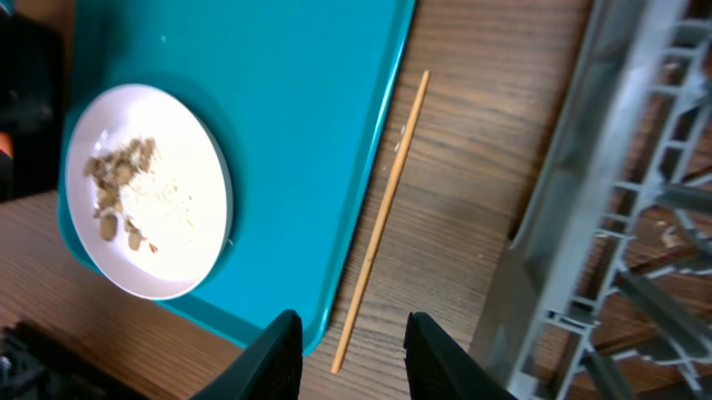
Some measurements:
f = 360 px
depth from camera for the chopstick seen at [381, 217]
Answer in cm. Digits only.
26.4

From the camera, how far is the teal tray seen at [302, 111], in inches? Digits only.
10.8

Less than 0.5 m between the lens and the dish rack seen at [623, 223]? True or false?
true

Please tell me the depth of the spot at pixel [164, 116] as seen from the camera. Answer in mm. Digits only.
305

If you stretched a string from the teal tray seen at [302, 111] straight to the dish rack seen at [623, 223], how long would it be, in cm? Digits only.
21.8

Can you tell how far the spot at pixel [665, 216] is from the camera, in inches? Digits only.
7.9

